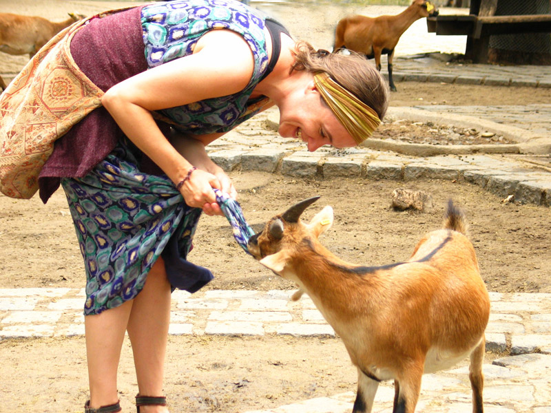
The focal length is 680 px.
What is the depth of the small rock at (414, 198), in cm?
597.3
